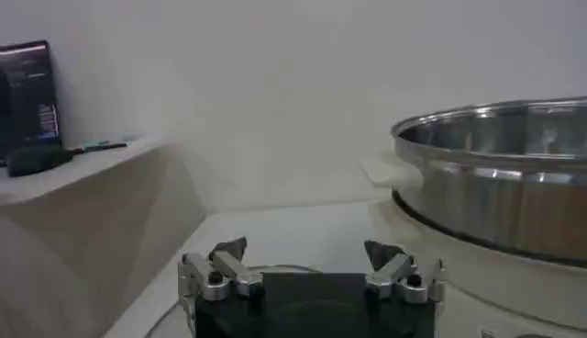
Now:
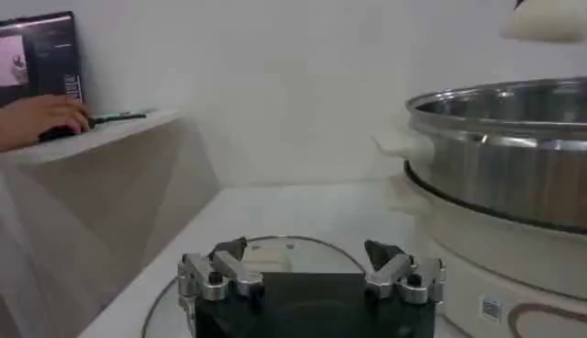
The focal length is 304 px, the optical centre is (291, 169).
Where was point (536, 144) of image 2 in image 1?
[521, 176]
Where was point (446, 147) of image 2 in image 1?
[433, 176]
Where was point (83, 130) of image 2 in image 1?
[60, 164]
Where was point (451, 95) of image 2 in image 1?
[434, 117]
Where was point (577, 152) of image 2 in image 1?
[560, 184]
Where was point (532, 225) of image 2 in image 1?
[524, 256]
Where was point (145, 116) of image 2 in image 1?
[125, 145]
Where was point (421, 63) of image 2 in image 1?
[401, 85]
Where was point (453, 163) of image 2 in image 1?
[441, 193]
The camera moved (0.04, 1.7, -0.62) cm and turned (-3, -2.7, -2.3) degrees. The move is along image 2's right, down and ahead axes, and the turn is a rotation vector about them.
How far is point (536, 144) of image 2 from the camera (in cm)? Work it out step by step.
Same point in image 1: (521, 176)
Lens distortion: small
Without the rotation = (521, 176) rotated by (3, 2.7, 2.3) degrees = (544, 170)
Disparity in y = 170 - 144 = 26 px
Pixels from centre = 170 - 169 = 1 px
Depth = (focal length * move down - pixels from centre * move ahead) / disparity = (304 * 1.7 - 1 * (-0.62)) / 26 = (516.8 - (-0.62)) / 26 = 517.42 / 26 = 19.9 cm
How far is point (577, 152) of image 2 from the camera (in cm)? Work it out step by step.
Same point in image 1: (560, 184)
Lens distortion: small
Without the rotation = (560, 184) rotated by (3, 2.7, 2.3) degrees = (585, 180)
Disparity in y = 180 - 152 = 28 px
Pixels from centre = 180 - 169 = 11 px
Depth = (focal length * move down - pixels from centre * move ahead) / disparity = (304 * 1.7 - 11 * (-0.62)) / 28 = (516.8 - (-6.82)) / 28 = 523.62 / 28 = 18.7 cm
